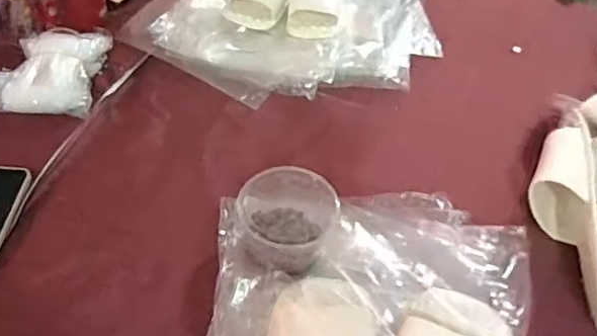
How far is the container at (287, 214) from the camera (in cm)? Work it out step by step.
Edges: (290, 166), (290, 274)
Physical size ~ 12.9 cm
Size in pixels = 274 - 166 = 108 px
Focal length ~ 560 px
Distance from the camera = focal length * physical size / size in pixels = 560 * 12.9 / 108 = 66.9 cm
